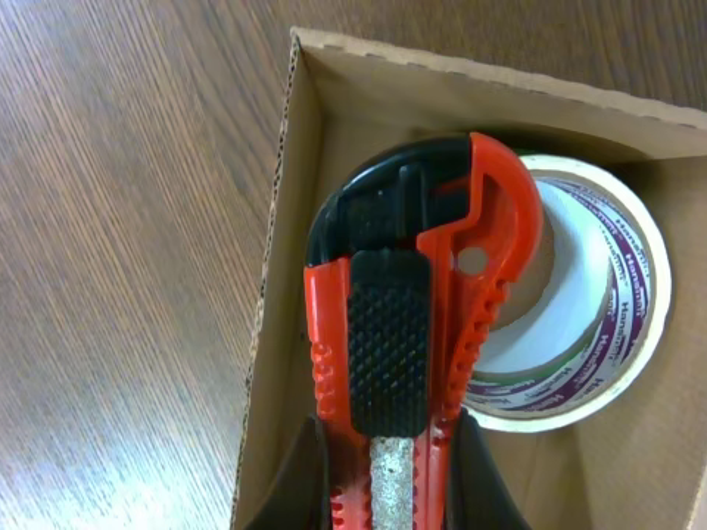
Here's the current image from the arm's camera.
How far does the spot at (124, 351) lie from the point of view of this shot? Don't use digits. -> twenty-three centimetres
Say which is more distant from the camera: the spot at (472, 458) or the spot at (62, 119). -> the spot at (62, 119)
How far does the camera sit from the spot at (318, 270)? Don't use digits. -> eight centimetres
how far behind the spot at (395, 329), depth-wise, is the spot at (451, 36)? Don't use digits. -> thirteen centimetres
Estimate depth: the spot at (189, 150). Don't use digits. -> twenty-two centimetres
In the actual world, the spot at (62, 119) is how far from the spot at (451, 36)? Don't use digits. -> seventeen centimetres
